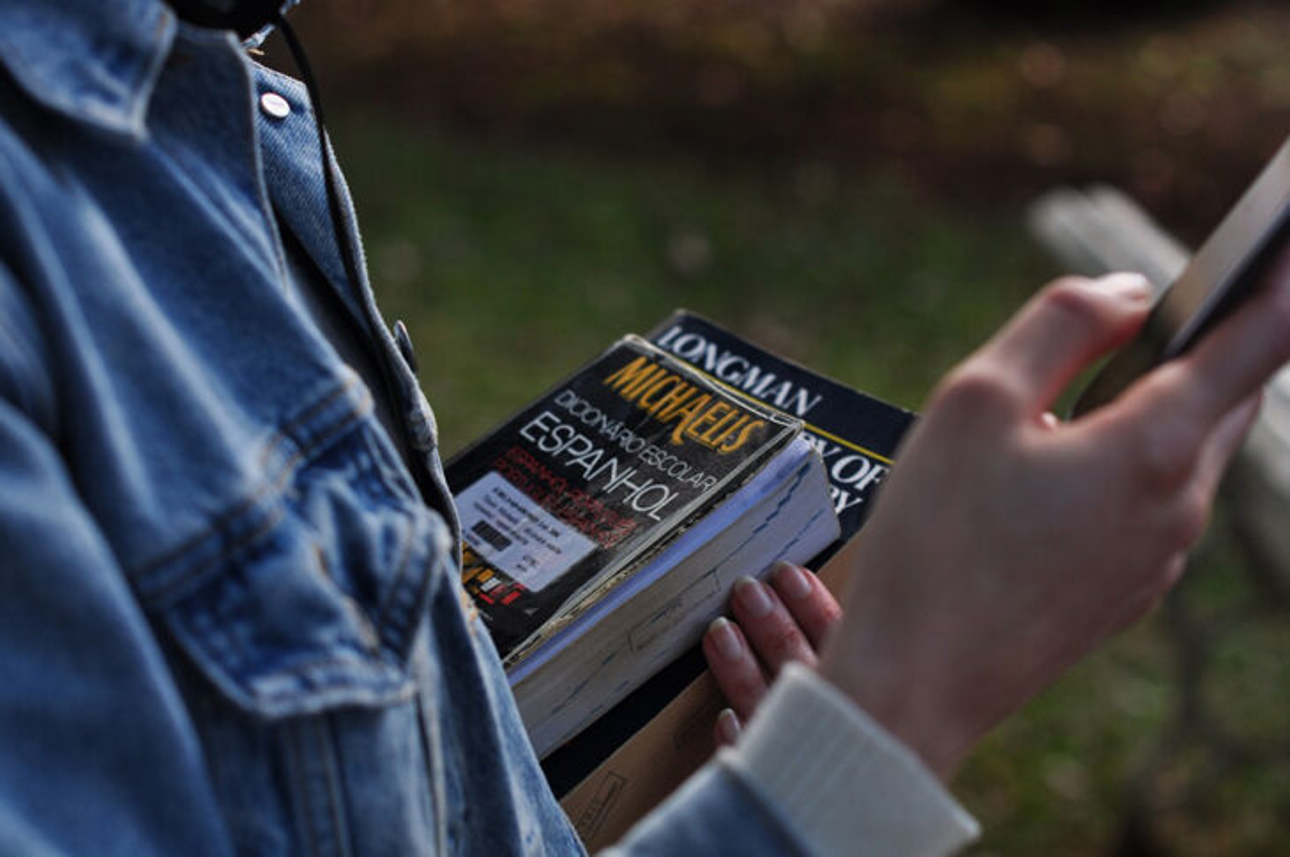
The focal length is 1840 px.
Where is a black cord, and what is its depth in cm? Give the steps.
Position in the image: (347, 237)
Opposite edges: (280, 11), (424, 495)
Apparent span = √((424 - 280)² + (495 - 11)²) = 505 px
Real span ≈ 20.2 cm
Distance from the camera = focal length · real span / apparent span = 1840 · 20.2 / 505 = 73.6 cm
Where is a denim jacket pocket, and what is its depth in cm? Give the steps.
Position in the image: (308, 571)
Opposite edges: (234, 702), (382, 437)
Apparent span = √((382 - 234)² + (702 - 437)²) = 304 px
Real span ≈ 9.9 cm
Distance from the camera = focal length · real span / apparent span = 1840 · 9.9 / 304 = 59.9 cm
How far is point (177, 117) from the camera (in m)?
0.62
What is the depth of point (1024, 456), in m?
0.59
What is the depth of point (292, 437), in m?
0.61
